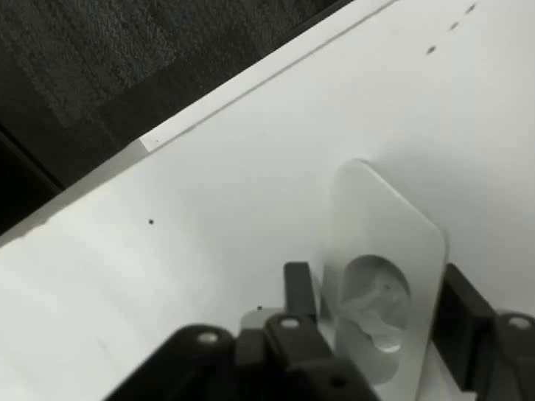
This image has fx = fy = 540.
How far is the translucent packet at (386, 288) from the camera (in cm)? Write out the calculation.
True span: about 3.5 cm
Endpoints: (321, 279), (438, 296)
Span in pixels = sqrt((438 - 321)^2 + (296 - 279)^2) = 118 px
Distance from the camera = focal length * true span / span in pixels = 540 * 3.5 / 118 = 16.0 cm
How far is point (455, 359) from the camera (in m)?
0.145
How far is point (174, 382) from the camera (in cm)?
10.2
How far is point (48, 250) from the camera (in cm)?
17.5
